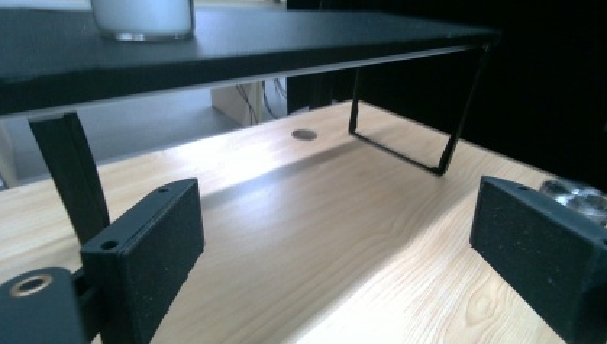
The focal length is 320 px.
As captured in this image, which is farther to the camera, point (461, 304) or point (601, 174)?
point (601, 174)

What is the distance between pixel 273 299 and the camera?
35.7 centimetres

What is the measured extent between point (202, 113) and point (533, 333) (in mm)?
2493

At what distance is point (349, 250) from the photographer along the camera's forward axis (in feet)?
1.435

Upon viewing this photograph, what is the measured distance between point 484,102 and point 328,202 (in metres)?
0.785

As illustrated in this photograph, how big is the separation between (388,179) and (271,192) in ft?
0.775

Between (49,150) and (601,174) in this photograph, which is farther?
(601,174)

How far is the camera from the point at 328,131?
2.670 feet

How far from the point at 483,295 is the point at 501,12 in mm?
887

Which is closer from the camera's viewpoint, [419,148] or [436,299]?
[436,299]

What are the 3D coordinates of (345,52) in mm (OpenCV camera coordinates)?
(37, -106, 279)

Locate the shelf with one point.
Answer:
(251,48)

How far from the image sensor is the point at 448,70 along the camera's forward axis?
99.9cm

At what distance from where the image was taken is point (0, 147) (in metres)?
1.511

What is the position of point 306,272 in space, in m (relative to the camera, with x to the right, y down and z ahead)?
(0.004, 0.126, 0.396)

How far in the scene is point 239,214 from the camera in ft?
1.599

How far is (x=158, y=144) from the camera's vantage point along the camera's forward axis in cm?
200.8

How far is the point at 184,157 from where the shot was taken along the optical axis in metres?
0.636
